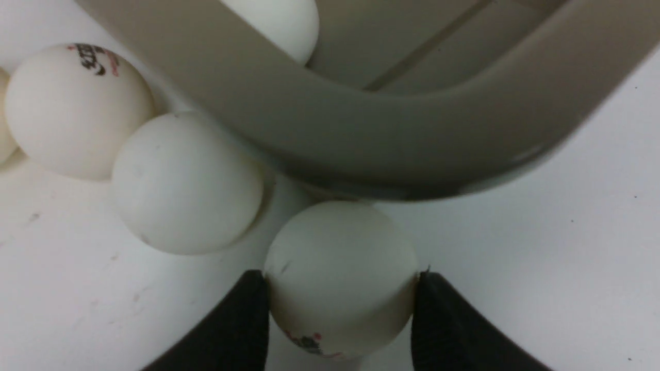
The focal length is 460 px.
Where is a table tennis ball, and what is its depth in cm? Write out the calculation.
Location: (78, 110)
Opposite edges: (35, 161), (113, 53)
Size in pixels = √((113 − 35)² + (161 − 53)²) = 133 px
Physical size ≈ 3.7 cm
Distance = focal length × physical size / size in pixels = 460 × 3.7 / 133 = 12.8 cm
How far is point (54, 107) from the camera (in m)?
0.124
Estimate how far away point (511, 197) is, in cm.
15.5
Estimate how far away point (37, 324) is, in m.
0.126
